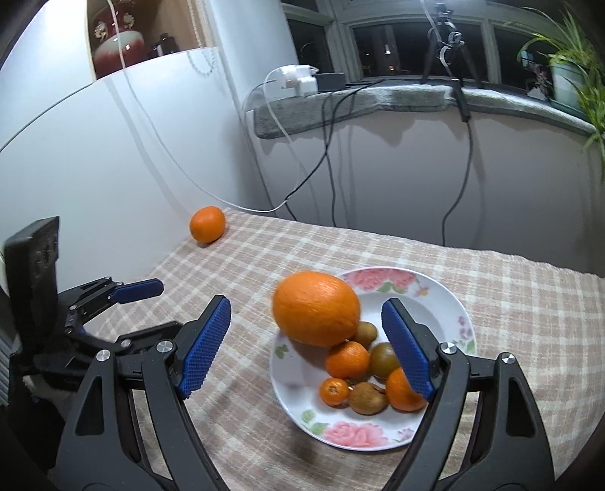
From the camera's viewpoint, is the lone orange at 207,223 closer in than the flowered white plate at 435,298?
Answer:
no
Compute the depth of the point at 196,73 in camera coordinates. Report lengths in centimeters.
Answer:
38.5 cm
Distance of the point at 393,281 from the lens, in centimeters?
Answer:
22.9 cm
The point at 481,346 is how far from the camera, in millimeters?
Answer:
161 mm
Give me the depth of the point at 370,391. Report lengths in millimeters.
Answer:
145 mm
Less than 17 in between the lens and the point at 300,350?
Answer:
yes
